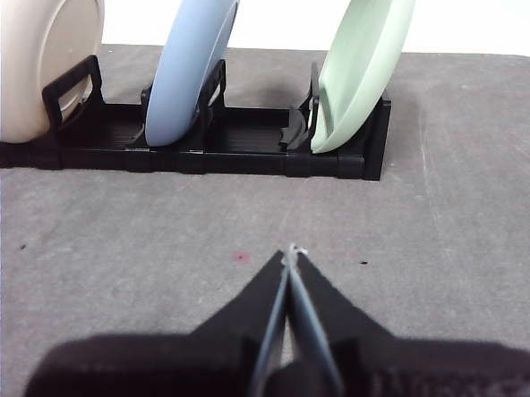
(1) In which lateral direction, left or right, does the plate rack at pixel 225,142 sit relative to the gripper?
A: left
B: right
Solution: A
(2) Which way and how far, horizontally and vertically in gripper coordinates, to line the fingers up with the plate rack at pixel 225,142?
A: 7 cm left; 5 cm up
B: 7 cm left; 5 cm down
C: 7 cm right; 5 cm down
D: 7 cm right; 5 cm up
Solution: B
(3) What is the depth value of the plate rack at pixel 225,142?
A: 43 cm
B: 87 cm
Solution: A
